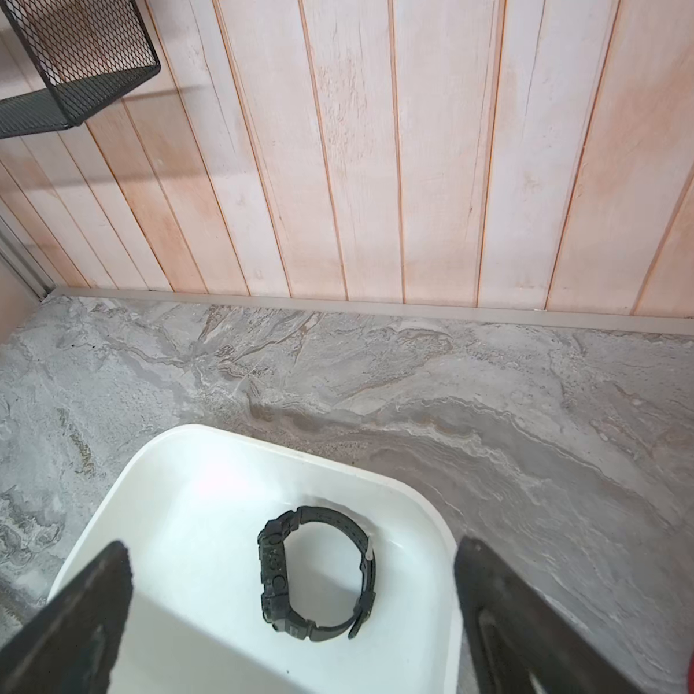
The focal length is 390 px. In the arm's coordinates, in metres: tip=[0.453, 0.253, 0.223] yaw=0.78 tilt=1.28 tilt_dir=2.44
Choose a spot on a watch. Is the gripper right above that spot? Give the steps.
Watch: at (316, 573)
Going straight down, the gripper lands at: (390, 690)
Gap right in the image ≈ -0.043 m
Gap up in the image ≈ 0.061 m
Image right, in the arm's axes = (cos(yaw), sin(yaw)) = (cos(0.78), sin(0.78)) = (0.711, 0.703)
Image up, in the arm's axes = (-sin(yaw), cos(yaw)) = (-0.703, 0.711)
Move = gap right × image right + gap up × image up = -0.043 × (0.711, 0.703) + 0.061 × (-0.703, 0.711) = (-0.073, 0.013) m
Goal = tip + move = (0.453, 0.253) + (-0.073, 0.013) = (0.380, 0.266) m
Length of the move = √((-0.073)² + 0.013²) = 0.074 m
Lined up (within 0.02 m)? 0.074 ≥ 0.02, so no
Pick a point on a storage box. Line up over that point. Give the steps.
Storage box: at (185, 482)
Going straight down, the gripper lands at: (390, 690)
Gap right in the image ≈ -0.151 m
Gap up in the image ≈ 0.129 m
Image right, in the arm's axes = (cos(yaw), sin(yaw)) = (cos(0.78), sin(0.78)) = (0.711, 0.703)
Image up, in the arm's axes = (-sin(yaw), cos(yaw)) = (-0.703, 0.711)
Move = gap right × image right + gap up × image up = -0.151 × (0.711, 0.703) + 0.129 × (-0.703, 0.711) = (-0.198, -0.014) m
Goal = tip + move = (0.453, 0.253) + (-0.198, -0.014) = (0.255, 0.239) m
Length of the move = √((-0.198)² + (-0.014)²) = 0.198 m
Lined up before moving (within 0.02 m)? 0.198 ≥ 0.02, so no
